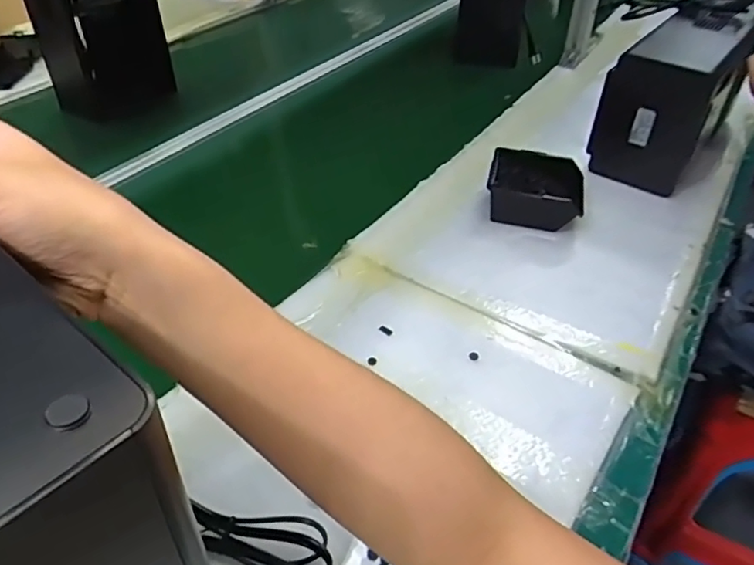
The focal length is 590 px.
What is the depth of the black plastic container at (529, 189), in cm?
85.4
